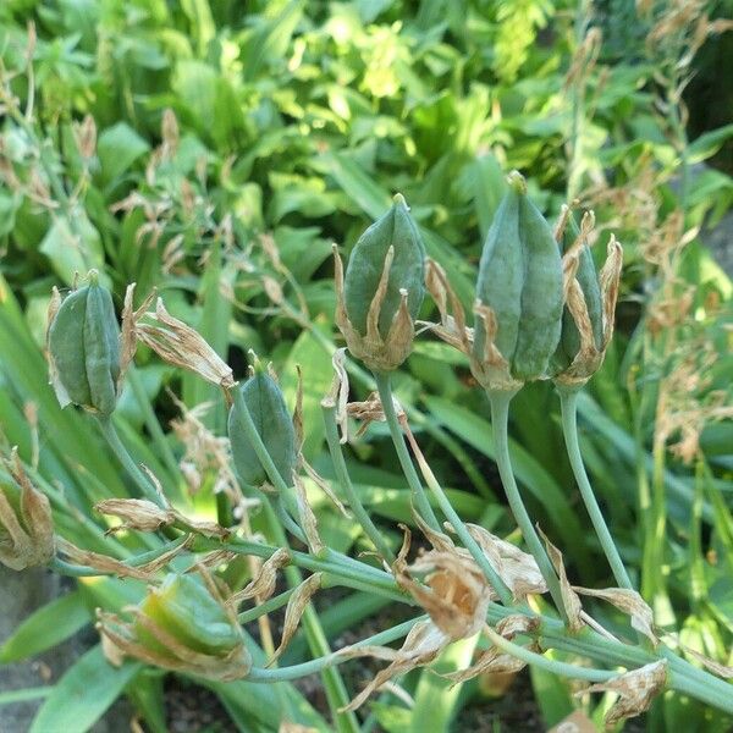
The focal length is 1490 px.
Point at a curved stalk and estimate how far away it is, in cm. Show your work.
Pixel: (516, 495)
Edge pixels: (489, 392), (565, 619)
Span in pixels = sqrt((565 - 489)**2 + (619 - 392)**2) = 239 px
True span ~ 3.0 cm
Depth = focal length * true span / span in pixels = 1490 * 3.0 / 239 = 18.7 cm
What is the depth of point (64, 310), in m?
0.195
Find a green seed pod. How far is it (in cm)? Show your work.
Pixel: (516, 295)
Edge pixels: (511, 387), (523, 180)
Span in pixels = sqrt((523 - 511)**2 + (387 - 180)**2) = 207 px
True span ~ 2.4 cm
Depth = focal length * true span / span in pixels = 1490 * 2.4 / 207 = 17.3 cm
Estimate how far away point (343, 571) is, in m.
0.191
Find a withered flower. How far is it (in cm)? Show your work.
Pixel: (584, 302)
Edge pixels: (580, 386), (589, 211)
Span in pixels = sqrt((589 - 580)**2 + (386 - 211)**2) = 175 px
True span ~ 2.2 cm
Depth = focal length * true span / span in pixels = 1490 * 2.2 / 175 = 18.7 cm
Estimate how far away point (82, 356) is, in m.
0.195
